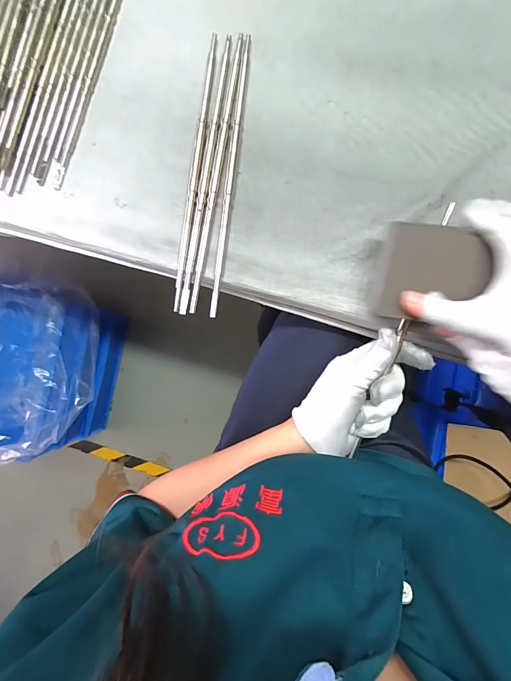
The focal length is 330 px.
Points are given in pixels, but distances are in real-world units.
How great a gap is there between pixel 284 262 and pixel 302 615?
9.68 inches

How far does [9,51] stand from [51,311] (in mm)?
561

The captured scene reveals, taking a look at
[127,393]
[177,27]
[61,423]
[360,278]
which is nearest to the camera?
[360,278]

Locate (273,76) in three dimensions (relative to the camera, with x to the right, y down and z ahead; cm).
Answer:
(1.7, -24.5, 30.8)

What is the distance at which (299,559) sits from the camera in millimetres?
191

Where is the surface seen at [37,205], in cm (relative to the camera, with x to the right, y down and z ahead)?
(-21.5, -13.3, 32.7)

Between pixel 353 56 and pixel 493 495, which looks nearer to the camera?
pixel 353 56

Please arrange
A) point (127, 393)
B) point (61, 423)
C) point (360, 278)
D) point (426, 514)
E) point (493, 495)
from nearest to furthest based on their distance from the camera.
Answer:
point (426, 514)
point (360, 278)
point (493, 495)
point (61, 423)
point (127, 393)

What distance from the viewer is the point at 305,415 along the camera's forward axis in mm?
293

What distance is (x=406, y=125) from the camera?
0.290 metres

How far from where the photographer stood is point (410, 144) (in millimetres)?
288

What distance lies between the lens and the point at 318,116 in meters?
0.300

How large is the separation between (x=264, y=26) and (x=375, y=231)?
222mm

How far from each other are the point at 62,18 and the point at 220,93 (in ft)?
0.593

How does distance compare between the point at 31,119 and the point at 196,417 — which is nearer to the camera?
the point at 31,119

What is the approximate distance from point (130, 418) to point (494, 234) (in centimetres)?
106.6

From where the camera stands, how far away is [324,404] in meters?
0.288

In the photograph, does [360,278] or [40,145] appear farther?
[40,145]

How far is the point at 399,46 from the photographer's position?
293 millimetres

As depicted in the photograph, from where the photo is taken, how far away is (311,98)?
0.993 feet

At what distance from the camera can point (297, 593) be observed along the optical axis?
17.5 cm

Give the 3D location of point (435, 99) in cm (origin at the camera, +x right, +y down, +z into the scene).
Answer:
(15.6, -20.9, 28.8)

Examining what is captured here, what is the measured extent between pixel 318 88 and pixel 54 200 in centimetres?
27.2
